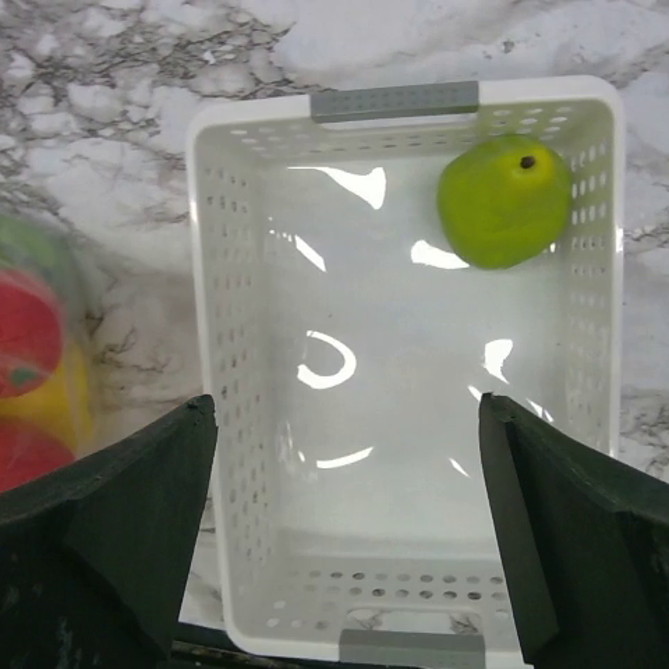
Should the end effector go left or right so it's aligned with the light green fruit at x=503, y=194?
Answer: Right
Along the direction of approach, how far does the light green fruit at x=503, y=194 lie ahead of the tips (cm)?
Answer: Roughly 13.6 cm
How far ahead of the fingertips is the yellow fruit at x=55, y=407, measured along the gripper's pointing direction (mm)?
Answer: Roughly 92 mm
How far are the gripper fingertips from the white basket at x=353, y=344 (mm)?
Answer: Roughly 208 mm
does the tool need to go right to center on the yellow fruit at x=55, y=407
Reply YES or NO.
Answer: NO
